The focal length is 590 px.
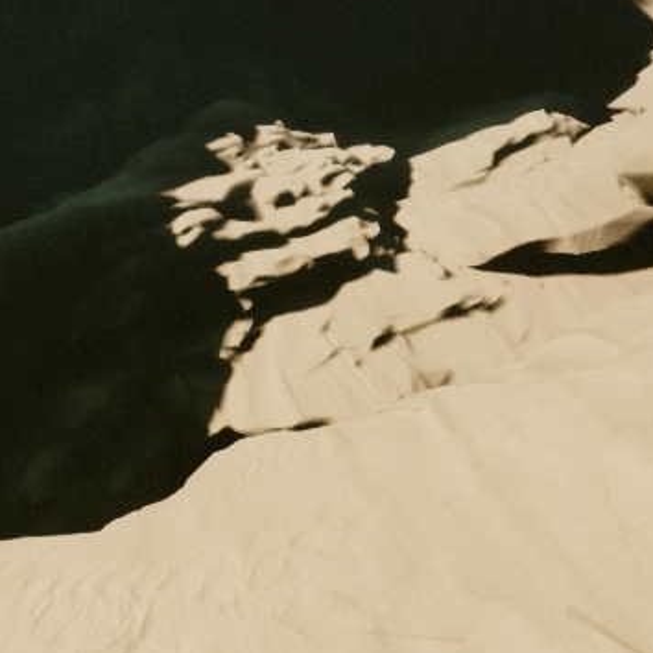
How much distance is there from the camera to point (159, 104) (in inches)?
716

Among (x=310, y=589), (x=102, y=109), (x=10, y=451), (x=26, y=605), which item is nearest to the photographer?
(x=310, y=589)

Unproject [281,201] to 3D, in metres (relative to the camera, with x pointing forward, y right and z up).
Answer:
(15.87, -1.29, 3.09)

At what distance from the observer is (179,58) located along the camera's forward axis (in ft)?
63.0

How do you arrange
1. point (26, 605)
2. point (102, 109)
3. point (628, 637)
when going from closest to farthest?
1. point (628, 637)
2. point (26, 605)
3. point (102, 109)

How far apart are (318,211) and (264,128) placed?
392 cm

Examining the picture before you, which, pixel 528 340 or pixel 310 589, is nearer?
pixel 310 589

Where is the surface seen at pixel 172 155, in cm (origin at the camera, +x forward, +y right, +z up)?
(1642, -429, 453)

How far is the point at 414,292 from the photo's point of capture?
46.7 ft

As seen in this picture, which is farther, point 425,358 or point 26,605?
point 425,358

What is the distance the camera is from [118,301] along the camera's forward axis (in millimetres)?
14071

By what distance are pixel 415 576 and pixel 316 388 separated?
8203 millimetres

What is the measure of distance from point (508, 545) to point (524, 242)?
1139cm

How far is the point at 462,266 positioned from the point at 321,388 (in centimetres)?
505

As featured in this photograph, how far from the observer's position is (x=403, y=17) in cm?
2075

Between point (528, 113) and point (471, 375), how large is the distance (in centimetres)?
930

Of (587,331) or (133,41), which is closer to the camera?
(587,331)

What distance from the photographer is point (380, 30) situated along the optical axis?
20702 mm

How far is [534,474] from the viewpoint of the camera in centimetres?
457

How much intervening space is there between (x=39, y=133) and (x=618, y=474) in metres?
18.6

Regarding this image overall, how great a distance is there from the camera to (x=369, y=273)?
14709mm

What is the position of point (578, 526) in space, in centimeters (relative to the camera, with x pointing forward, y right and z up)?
(392, 158, -131)

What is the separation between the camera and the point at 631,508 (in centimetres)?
373
